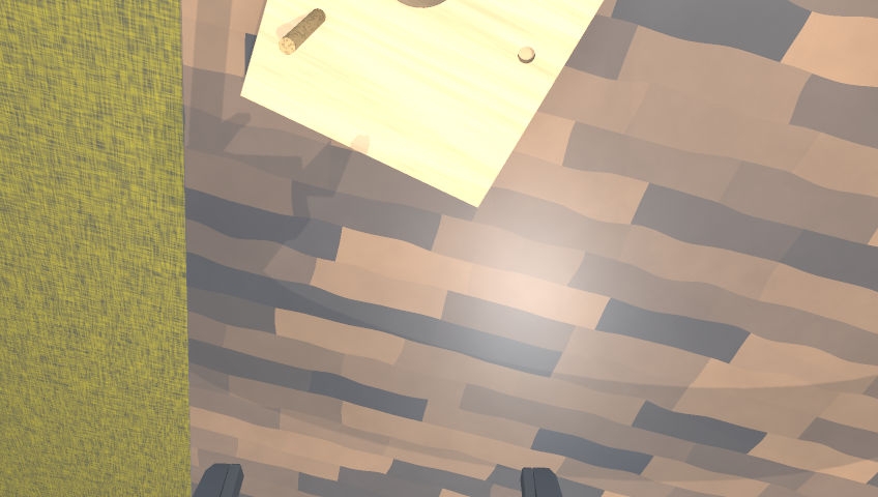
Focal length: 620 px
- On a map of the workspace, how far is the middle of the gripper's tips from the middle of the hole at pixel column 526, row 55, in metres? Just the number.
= 0.028
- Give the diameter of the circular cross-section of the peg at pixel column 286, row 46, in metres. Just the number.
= 0.009
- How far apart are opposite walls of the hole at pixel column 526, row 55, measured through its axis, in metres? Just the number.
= 0.010
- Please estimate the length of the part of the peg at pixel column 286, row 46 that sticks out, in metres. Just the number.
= 0.057
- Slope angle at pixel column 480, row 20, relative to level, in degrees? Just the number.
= 0
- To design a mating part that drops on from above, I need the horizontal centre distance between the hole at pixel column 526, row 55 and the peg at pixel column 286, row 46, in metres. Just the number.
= 0.123
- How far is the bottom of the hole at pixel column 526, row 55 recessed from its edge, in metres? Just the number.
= 0.007
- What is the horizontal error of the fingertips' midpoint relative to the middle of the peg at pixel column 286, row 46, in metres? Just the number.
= 0.096
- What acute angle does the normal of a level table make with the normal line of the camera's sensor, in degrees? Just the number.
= 36
